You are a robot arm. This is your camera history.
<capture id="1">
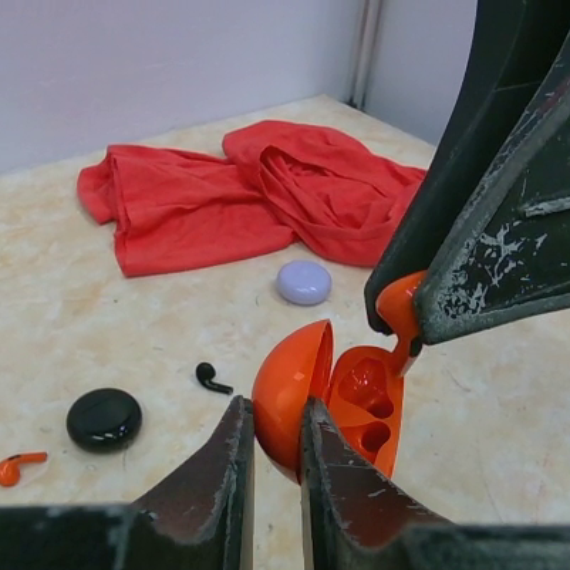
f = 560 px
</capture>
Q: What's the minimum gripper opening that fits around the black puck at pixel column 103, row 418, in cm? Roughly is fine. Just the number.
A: 5
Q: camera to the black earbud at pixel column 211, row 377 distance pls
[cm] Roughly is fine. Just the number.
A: 42
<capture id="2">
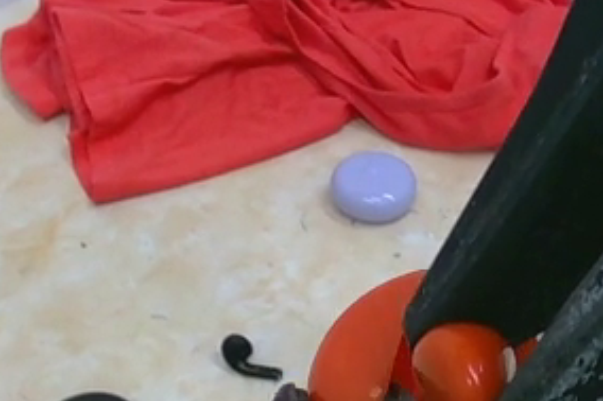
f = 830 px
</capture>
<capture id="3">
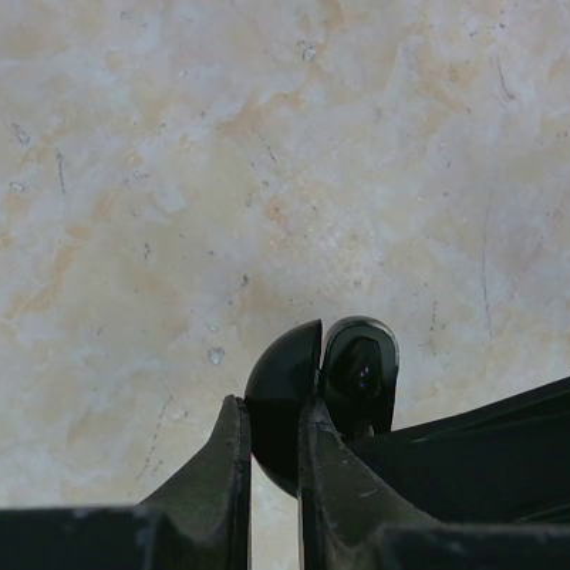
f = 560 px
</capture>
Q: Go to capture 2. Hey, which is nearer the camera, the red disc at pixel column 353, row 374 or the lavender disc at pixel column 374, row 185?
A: red disc
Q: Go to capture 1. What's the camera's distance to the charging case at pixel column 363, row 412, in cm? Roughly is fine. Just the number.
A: 15
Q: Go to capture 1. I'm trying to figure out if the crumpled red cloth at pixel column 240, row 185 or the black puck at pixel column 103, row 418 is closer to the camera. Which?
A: black puck
